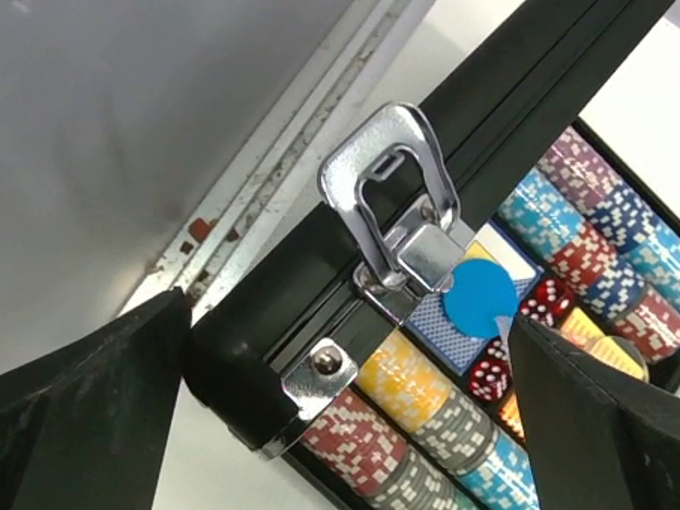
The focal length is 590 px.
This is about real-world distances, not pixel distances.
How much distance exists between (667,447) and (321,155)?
0.345 m

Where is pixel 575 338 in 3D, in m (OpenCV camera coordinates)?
(0.151, 0.053, 0.365)

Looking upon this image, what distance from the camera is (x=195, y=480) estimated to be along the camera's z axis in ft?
1.097

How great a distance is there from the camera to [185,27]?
0.630ft

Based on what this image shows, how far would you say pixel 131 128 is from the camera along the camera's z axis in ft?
0.668

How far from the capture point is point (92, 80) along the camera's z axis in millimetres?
160

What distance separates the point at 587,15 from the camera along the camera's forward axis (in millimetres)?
149

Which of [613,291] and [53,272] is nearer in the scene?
[53,272]

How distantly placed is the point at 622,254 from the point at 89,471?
377 millimetres

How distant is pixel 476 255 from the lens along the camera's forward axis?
367mm

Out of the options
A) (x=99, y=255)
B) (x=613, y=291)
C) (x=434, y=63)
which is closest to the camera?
(x=99, y=255)

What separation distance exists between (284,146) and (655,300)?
26.3 cm

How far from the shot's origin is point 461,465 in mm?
328

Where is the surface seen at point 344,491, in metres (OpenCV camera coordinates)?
(0.003, 0.131, 0.324)

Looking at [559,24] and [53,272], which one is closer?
[559,24]

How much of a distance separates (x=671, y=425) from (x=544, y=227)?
309 millimetres

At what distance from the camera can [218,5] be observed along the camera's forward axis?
0.205m

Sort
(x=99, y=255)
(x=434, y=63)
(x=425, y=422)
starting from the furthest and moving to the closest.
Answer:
(x=434, y=63) → (x=425, y=422) → (x=99, y=255)

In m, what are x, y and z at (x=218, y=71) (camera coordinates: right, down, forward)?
(-0.051, -0.077, 0.251)

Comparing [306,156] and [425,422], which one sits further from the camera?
[306,156]

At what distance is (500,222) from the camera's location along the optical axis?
38.2 centimetres

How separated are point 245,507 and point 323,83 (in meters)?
0.278

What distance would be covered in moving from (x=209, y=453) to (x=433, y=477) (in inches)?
5.01
